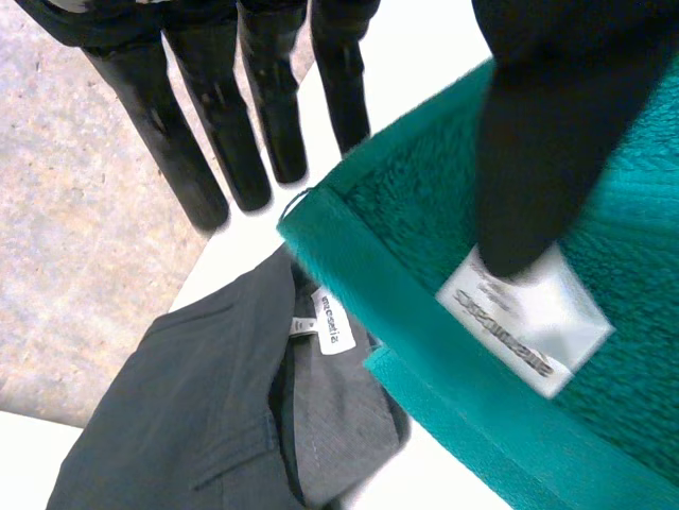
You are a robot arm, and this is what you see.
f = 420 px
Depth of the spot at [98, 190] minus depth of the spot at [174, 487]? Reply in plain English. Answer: The spot at [98, 190] is farther by 33.4 cm.
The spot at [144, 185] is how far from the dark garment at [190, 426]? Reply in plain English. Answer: Best guess: 42.3 cm.
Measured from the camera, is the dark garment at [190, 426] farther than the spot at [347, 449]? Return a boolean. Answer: true
